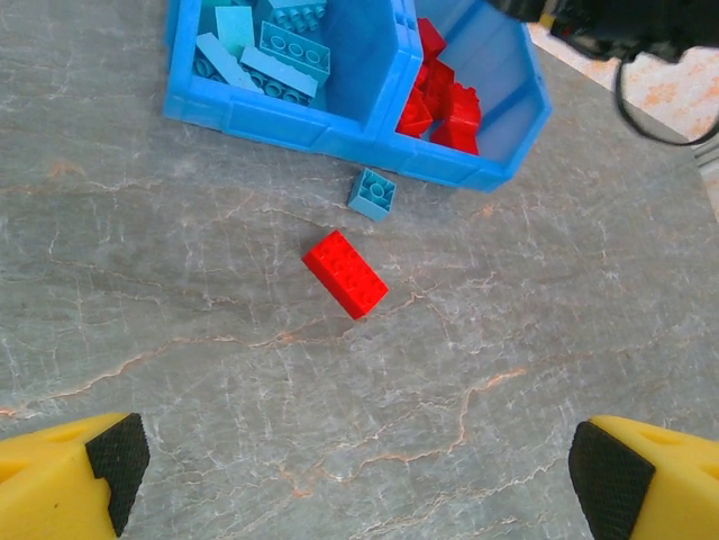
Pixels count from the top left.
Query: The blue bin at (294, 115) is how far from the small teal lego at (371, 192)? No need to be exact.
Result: 92 millimetres
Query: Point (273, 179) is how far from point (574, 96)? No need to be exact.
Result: 549 millimetres
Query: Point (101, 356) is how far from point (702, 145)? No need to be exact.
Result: 1057 millimetres
